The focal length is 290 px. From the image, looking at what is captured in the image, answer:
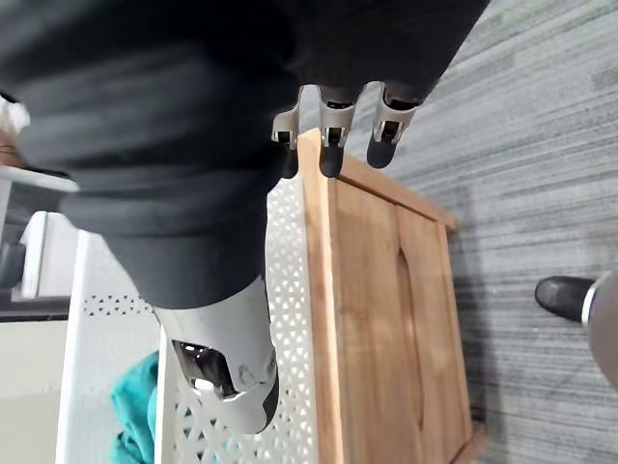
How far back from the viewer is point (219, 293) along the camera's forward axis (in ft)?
0.211

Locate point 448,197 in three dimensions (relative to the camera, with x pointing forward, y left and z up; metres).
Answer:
(0.614, -0.310, 0.095)

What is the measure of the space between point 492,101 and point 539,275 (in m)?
0.357

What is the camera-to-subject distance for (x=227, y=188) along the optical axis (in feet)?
0.179

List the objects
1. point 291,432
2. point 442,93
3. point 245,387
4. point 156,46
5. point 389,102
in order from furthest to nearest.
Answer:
point 442,93 → point 291,432 → point 389,102 → point 245,387 → point 156,46

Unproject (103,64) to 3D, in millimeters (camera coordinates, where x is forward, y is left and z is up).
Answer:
(45, 31, 28)

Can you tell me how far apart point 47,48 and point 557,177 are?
0.681 metres

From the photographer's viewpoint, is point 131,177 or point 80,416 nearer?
point 131,177

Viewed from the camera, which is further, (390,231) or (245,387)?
(390,231)

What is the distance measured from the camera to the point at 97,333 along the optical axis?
318mm

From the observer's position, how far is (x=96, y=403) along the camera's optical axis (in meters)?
0.301

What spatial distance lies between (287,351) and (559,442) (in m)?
0.536

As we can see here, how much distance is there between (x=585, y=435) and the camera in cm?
43.6

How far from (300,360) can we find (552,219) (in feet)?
1.745

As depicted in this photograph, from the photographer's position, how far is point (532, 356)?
1.614 feet

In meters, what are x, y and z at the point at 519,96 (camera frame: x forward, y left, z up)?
(0.564, -0.424, 0.286)

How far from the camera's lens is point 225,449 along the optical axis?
0.602 feet

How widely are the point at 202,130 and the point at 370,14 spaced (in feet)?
0.148

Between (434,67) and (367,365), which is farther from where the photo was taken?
(367,365)

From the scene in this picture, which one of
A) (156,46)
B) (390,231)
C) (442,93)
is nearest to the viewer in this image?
(156,46)

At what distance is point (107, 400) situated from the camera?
30.7 cm

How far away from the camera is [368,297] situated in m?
0.303

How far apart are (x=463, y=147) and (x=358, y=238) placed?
456 mm
